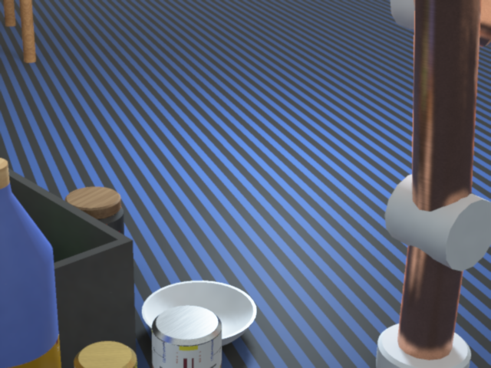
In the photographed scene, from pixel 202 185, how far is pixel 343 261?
0.319 m

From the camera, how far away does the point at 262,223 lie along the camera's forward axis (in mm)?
1288

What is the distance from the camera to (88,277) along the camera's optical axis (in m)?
0.833

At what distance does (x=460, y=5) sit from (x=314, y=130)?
3.013 ft

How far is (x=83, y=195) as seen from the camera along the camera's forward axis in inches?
39.45

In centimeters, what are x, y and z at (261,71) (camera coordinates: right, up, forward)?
(3.7, 26.3, 203.1)

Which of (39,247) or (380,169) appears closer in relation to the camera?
(39,247)

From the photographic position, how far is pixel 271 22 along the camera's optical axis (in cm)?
250.0

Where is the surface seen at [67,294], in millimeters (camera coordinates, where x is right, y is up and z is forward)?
(-169, -104, 821)

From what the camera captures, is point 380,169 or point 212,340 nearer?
point 212,340

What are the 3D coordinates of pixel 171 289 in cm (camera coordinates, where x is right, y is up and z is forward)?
(-9.0, -12.8, 104.8)

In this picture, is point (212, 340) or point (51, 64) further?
point (51, 64)

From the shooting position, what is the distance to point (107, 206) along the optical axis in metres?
0.977

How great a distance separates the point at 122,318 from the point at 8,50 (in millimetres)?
1427

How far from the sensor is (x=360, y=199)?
4.513 ft

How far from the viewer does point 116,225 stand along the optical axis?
0.991 meters

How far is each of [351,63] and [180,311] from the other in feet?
4.573

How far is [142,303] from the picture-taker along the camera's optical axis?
1.071 metres

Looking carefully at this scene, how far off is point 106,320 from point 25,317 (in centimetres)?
19.6

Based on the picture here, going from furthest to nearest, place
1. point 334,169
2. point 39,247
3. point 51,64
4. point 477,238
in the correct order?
point 51,64, point 334,169, point 477,238, point 39,247

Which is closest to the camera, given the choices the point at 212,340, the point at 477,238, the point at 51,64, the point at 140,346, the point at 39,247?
the point at 39,247

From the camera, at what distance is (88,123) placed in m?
1.669

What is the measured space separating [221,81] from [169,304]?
3.223 ft
